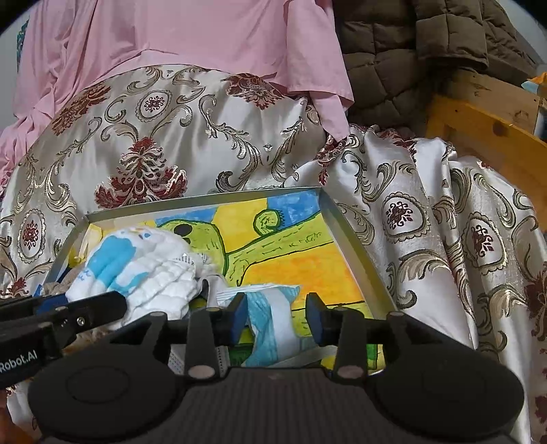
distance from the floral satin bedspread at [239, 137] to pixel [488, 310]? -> 35.5 cm.
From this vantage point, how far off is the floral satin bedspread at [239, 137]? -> 33.4 cm.
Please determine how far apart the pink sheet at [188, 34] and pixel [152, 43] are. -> 10.4 cm.
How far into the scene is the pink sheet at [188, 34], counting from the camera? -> 50.8 cm.
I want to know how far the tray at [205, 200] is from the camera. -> 31.7 cm.
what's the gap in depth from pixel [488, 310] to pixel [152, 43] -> 33.6 cm.
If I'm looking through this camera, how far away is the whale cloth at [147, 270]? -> 15.2 cm.
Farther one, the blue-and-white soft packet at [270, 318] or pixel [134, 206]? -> Pixel [134, 206].
